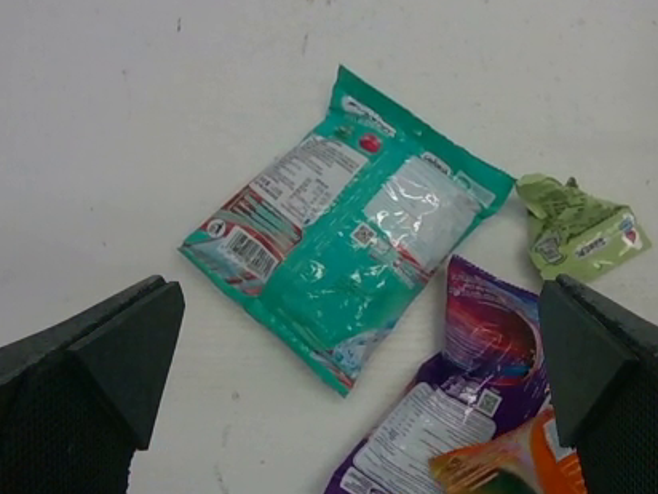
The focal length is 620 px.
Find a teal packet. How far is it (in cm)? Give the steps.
Pixel: (325, 248)
Opposite edges: (262, 321), (424, 123)
Size in pixels = sqrt((424 - 262)^2 + (321 - 123)^2) = 256 px
True size ≈ 15.6 cm
Depth = focal length * true size / size in pixels = 620 * 15.6 / 256 = 37.8 cm
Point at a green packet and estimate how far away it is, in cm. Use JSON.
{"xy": [585, 235], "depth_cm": 41.4}
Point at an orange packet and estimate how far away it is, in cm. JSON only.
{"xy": [516, 488], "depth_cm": 30.3}
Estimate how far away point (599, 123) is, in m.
0.45
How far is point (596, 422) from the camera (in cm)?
11.3
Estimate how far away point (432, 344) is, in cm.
38.3
